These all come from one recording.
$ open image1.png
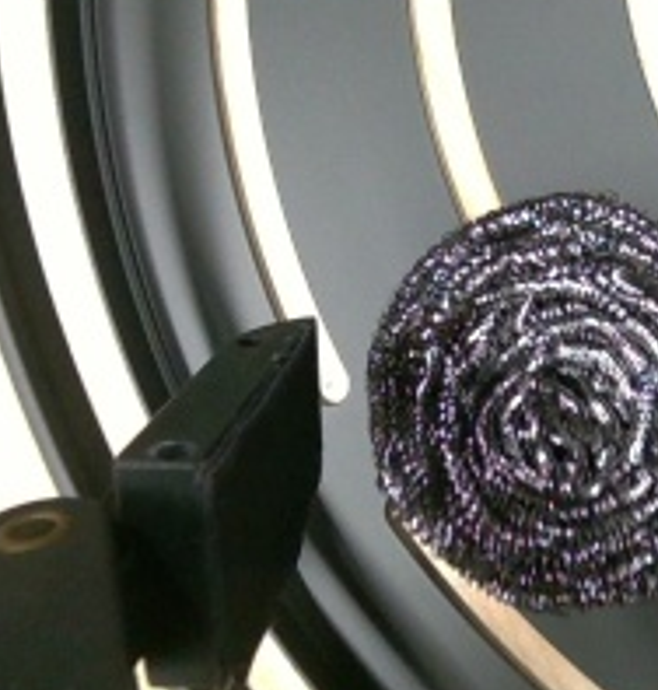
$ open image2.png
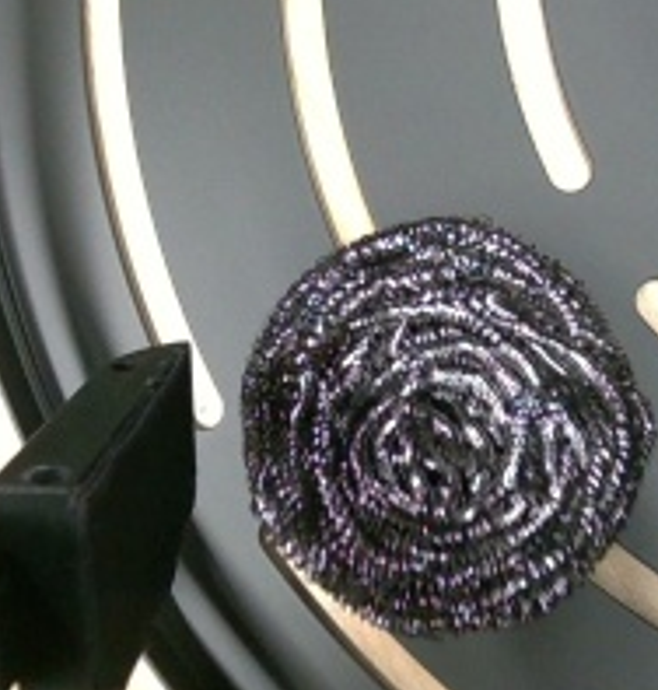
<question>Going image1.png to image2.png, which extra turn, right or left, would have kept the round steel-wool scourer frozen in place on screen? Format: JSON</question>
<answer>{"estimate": "left"}</answer>
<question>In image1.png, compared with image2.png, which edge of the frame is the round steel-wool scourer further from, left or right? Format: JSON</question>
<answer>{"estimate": "left"}</answer>
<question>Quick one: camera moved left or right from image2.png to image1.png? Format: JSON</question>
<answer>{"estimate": "left"}</answer>
